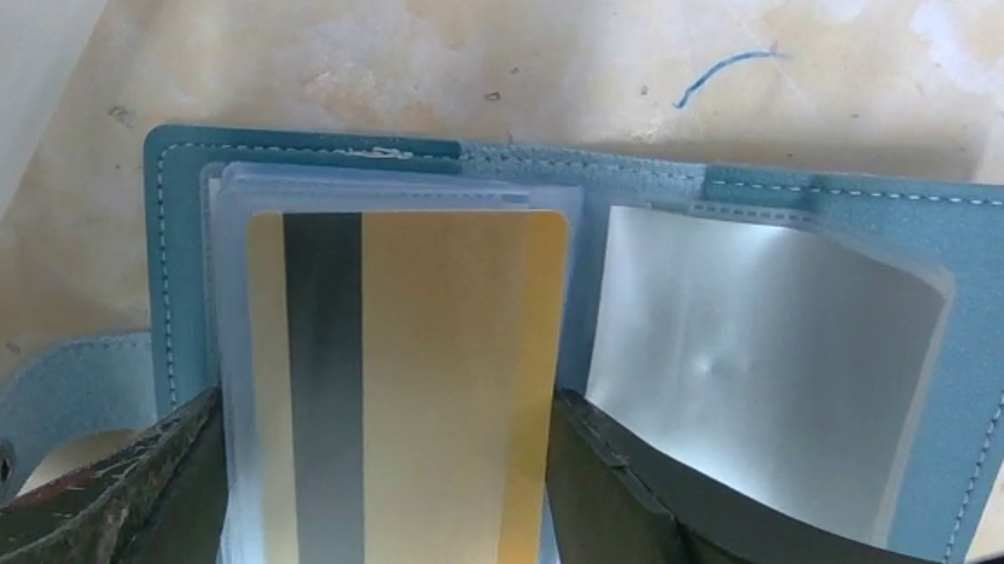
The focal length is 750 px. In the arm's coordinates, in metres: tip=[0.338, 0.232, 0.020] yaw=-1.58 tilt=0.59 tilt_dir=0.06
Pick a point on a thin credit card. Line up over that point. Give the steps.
Thin credit card: pixel (404, 300)
Where the gripper would land: (392, 400)
Gap right in the picture ~ 0.003 m
Gap up in the picture ~ 0.025 m
Picture right, in the arm's axes = (cos(yaw), sin(yaw)) = (cos(-1.58), sin(-1.58)) = (-0.009, -1.000)
Picture up, in the arm's axes = (-sin(yaw), cos(yaw)) = (1.000, -0.009)
Move = gap right * picture right + gap up * picture up = 0.003 * (-0.009, -1.000) + 0.025 * (1.000, -0.009) = (0.025, -0.003) m
Goal = tip + move = (0.338, 0.232) + (0.025, -0.003) = (0.363, 0.229) m
Distance to move = sqrt(0.025**2 + (-0.003)**2) = 0.025 m
Lined up before the move (within 0.02 m)? 0.025 >= 0.02, so no
